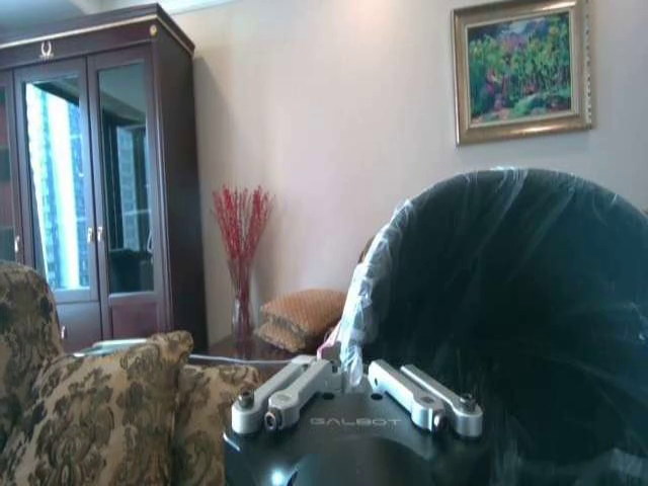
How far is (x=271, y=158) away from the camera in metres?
2.325

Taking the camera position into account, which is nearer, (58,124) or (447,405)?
(447,405)

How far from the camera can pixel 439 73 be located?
217.1 centimetres

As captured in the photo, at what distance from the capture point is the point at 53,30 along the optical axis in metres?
2.051

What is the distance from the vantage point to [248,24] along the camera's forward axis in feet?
7.724

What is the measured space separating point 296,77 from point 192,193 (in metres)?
0.942

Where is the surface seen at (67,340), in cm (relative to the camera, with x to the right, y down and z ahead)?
(-160.0, 43.3, 200.2)

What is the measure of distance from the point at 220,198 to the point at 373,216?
3.307 ft

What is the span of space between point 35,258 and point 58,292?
0.257 meters

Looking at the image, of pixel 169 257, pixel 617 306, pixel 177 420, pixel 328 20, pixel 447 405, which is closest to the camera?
pixel 447 405

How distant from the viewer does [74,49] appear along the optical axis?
204.1 cm

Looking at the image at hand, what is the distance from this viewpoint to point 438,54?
2.173 metres

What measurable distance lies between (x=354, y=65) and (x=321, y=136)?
1.394 feet

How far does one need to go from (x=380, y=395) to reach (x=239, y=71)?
250.5cm

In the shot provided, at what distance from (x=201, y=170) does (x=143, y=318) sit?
0.865m

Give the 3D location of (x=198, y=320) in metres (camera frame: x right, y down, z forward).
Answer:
(-0.902, 0.386, 2.285)

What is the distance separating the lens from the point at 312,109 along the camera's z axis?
228.7 cm

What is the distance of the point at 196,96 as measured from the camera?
7.887ft

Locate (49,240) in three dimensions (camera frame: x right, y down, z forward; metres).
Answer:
(-1.816, -0.028, 2.125)

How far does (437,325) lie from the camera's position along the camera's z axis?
23.1cm

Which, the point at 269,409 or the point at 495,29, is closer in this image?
the point at 269,409

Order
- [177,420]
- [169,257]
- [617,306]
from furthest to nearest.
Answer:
[169,257] → [177,420] → [617,306]
